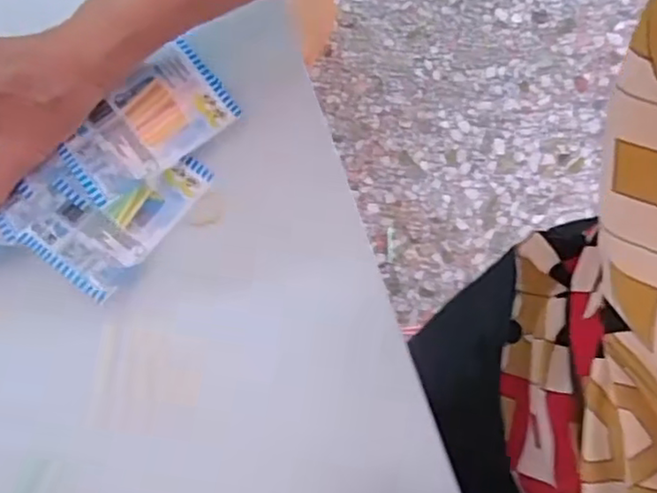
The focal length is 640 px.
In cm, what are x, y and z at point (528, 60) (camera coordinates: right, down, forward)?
(34.6, -32.2, 110.4)

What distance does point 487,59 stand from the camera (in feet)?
3.648

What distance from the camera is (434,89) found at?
1.100 meters

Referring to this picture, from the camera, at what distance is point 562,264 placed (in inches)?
17.08

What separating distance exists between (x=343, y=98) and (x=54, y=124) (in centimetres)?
79.5

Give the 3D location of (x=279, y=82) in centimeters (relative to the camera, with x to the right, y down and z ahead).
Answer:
(-3.2, -10.6, 41.2)

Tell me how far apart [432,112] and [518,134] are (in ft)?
0.494

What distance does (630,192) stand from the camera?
24.2cm

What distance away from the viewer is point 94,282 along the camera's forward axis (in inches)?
14.60

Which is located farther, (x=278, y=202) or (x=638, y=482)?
(x=278, y=202)

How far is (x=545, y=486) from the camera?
0.416 metres

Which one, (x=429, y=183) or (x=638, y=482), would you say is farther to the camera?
(x=429, y=183)

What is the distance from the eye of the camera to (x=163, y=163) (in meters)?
0.379

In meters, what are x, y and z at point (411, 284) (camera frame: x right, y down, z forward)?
(0.133, 0.062, 1.027)

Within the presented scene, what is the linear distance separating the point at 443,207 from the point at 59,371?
2.527 feet

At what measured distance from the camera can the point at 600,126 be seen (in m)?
1.062

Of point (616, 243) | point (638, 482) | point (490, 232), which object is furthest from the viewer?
point (490, 232)

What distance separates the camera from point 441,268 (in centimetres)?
103.7

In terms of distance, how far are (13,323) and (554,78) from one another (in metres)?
0.976

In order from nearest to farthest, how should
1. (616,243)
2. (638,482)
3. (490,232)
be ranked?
(616,243), (638,482), (490,232)

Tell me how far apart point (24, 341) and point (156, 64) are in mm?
190

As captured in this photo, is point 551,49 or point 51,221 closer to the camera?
point 51,221

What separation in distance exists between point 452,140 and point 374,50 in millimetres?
213
